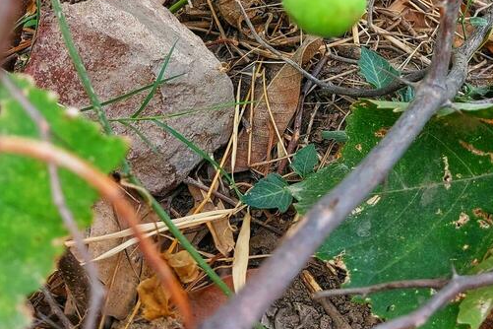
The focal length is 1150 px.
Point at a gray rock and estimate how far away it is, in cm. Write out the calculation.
Pixel: (133, 66)
Edge pixels: (46, 11), (217, 147)
Apparent span = √((217 - 46)² + (147 - 11)²) = 218 px
True span ≈ 9.7 cm
Distance = focal length · true span / apparent span = 1150 · 9.7 / 218 = 51.2 cm
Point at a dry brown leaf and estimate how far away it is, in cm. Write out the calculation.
Pixel: (273, 113)
Edge pixels: (242, 170), (311, 37)
Apparent span = √((311 - 242)² + (170 - 37)²) = 150 px
True span ≈ 6.9 cm
Distance = focal length · true span / apparent span = 1150 · 6.9 / 150 = 52.9 cm
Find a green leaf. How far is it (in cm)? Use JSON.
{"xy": [449, 196], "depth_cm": 45.0}
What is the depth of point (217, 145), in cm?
51.8
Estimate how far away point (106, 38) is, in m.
0.51
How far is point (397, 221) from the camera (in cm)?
44.6
